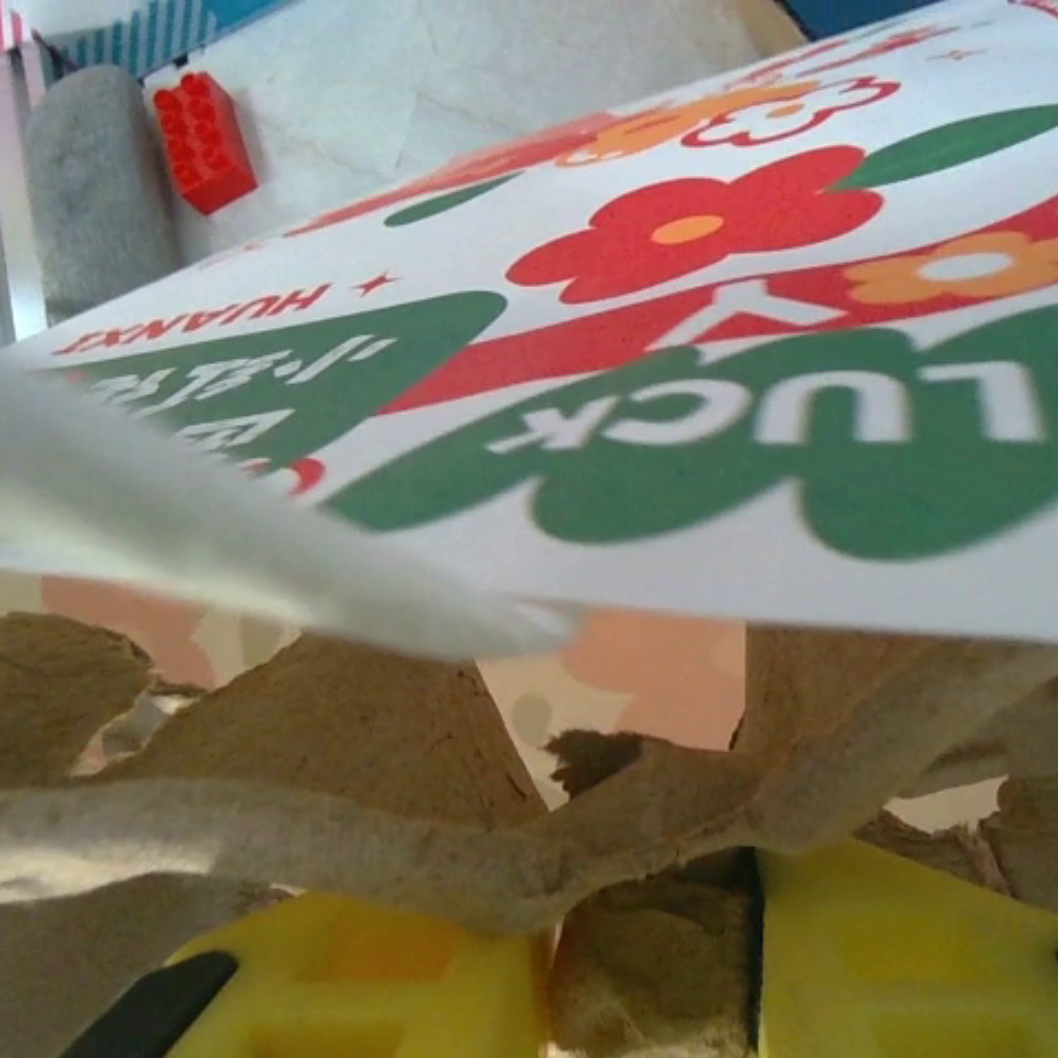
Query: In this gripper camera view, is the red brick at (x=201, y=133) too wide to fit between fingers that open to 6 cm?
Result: no
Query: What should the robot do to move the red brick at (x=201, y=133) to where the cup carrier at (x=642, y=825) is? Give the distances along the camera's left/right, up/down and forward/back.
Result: 21.0 cm right, 21.8 cm down, 34.9 cm back
